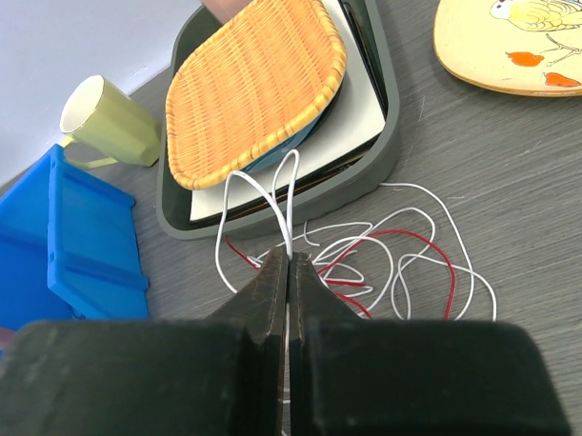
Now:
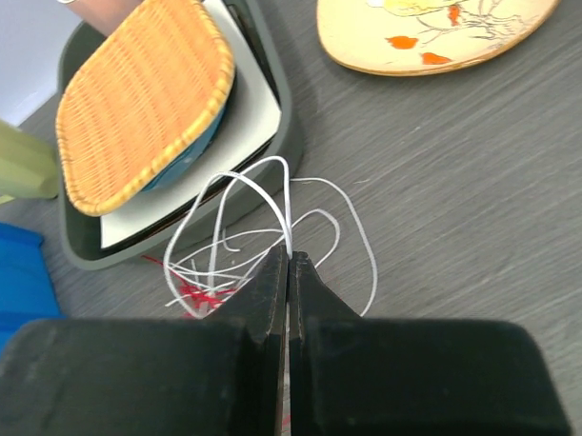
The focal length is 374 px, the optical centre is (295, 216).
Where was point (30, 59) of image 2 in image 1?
[147, 37]
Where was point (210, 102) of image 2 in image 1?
[317, 97]
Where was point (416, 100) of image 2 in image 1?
[530, 122]
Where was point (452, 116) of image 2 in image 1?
[571, 144]
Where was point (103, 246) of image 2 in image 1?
[191, 218]
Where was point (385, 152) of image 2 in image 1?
[486, 171]
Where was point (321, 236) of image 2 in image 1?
[405, 245]
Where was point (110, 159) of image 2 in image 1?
[210, 138]
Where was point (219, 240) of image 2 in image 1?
[299, 231]
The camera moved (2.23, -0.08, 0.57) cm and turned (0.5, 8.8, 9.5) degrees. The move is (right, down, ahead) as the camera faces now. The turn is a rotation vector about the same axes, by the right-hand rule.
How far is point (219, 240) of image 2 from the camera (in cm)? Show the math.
In image 1: (299, 231)
Lens distortion: small
Without the rotation = (299, 231) rotated by (-0.5, -8.8, -9.5) degrees = (244, 238)
Disparity in x = 244 - 219 = 25 px
Pixels from centre = 244 - 295 = -51 px
Depth = (focal length * move right - pixels from centre * move ahead) / disparity = (374 * 2.23 - (-51) * 0.57) / 25 = (834.02 - (-29.07)) / 25 = 863.09 / 25 = 34.5 cm
